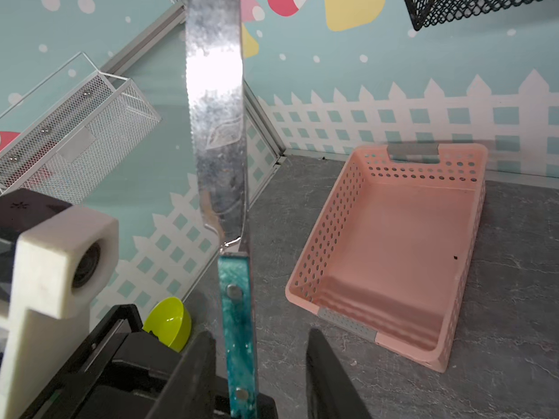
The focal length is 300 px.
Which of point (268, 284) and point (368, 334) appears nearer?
point (368, 334)

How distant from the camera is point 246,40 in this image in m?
0.63

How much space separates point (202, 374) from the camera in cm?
7.9

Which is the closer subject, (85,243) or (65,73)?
(85,243)

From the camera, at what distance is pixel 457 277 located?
0.36m

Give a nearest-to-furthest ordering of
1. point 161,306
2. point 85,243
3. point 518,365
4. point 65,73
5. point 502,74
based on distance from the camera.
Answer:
point 85,243, point 518,365, point 502,74, point 65,73, point 161,306

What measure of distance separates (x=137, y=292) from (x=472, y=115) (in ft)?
2.40

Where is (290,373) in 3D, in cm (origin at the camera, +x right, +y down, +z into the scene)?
(1.4, 22.9, 48.1)

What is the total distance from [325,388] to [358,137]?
2.101 feet

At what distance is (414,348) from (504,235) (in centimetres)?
22.3

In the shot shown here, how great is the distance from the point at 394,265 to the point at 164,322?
0.47m

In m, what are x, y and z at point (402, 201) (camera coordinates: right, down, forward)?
(0.215, -0.016, 0.553)

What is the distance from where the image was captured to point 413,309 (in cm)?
44.5

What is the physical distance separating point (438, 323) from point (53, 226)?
0.44 meters

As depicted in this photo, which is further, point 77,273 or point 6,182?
point 6,182

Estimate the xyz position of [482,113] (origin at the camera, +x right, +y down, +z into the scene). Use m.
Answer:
(0.304, -0.137, 0.465)

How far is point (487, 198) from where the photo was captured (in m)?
0.48

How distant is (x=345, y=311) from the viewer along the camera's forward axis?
0.49 metres

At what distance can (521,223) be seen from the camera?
0.44 m

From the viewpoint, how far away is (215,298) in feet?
2.11

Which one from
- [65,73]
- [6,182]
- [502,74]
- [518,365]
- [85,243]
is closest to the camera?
[85,243]

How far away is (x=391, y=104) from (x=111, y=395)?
55.8 cm

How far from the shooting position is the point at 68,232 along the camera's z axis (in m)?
0.11
